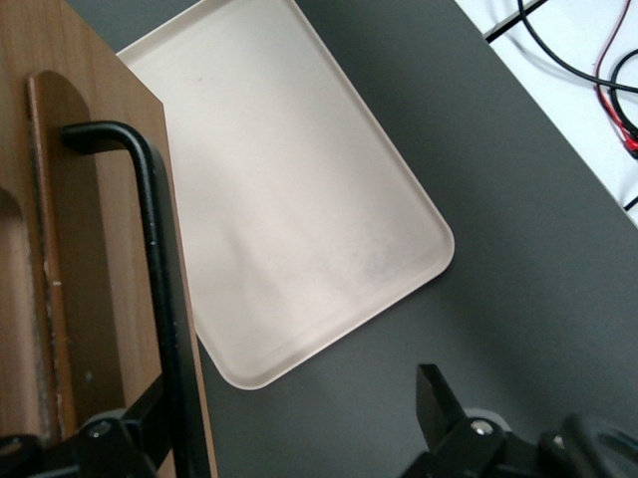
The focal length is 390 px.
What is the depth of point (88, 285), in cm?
14.3
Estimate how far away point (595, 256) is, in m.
0.386
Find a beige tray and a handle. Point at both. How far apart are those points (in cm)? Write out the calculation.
Beige tray: at (311, 228), depth ≈ 39.7 cm
Handle: at (87, 138), depth ≈ 14.2 cm
Gap across the image ≈ 8.0 cm
Depth gap = 39.7 - 14.2 = 25.5 cm
Distance = sqrt(gap across the image^2 + depth gap^2) = sqrt(8.0^2 + 25.5^2) = 26.7 cm
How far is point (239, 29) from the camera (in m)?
0.418
